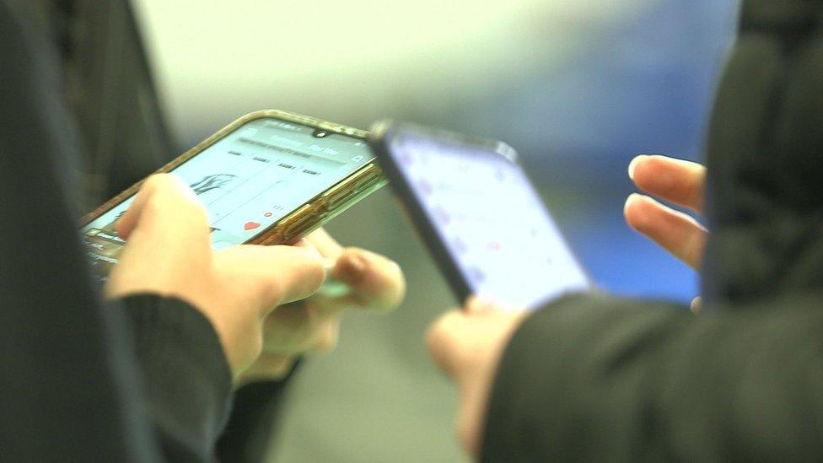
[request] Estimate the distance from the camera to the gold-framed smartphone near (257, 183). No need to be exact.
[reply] 28 inches
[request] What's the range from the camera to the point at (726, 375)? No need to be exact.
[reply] 18 inches
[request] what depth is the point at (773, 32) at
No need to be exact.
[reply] 19 inches
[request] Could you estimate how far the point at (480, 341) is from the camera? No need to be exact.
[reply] 20 inches
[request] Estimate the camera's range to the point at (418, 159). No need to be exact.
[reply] 22 inches
